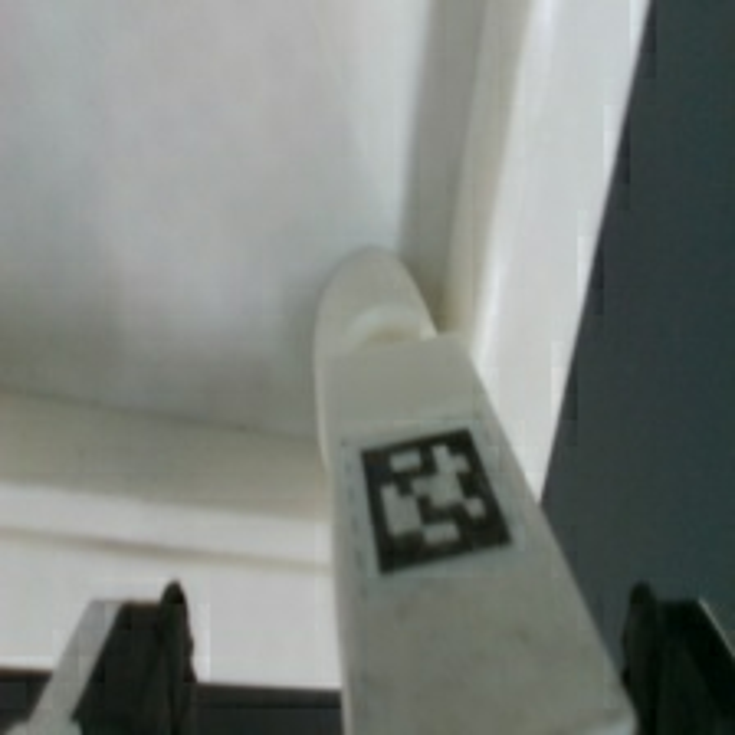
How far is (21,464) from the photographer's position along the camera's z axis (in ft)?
0.396

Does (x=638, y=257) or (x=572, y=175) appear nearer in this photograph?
(x=572, y=175)

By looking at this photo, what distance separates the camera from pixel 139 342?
14.0 centimetres

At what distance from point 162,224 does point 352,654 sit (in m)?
0.092

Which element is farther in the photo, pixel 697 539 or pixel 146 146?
pixel 697 539

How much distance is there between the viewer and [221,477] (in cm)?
13.4

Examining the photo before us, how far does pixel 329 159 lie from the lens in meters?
0.136

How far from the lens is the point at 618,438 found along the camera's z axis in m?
0.177

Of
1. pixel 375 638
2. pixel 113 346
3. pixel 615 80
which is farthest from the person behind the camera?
pixel 113 346

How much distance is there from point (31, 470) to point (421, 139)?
0.345 ft

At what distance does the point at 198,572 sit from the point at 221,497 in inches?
0.46

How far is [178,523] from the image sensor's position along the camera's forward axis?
0.126 m

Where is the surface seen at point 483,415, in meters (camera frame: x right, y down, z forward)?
(0.021, 0.006, 0.096)

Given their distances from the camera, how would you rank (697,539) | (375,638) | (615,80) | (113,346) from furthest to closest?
(697,539) → (113,346) → (615,80) → (375,638)

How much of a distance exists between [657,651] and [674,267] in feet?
0.371

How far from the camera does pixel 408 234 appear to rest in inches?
5.69

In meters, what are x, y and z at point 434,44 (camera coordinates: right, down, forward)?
(0.016, -0.046, 0.134)

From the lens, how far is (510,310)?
12.7 cm

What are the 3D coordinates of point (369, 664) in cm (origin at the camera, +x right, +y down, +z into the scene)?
(0.0, 2.2, 6.8)

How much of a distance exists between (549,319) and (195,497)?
3.58 inches

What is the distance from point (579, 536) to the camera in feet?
0.604

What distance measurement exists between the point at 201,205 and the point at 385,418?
0.066 meters

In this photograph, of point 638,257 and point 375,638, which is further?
point 638,257
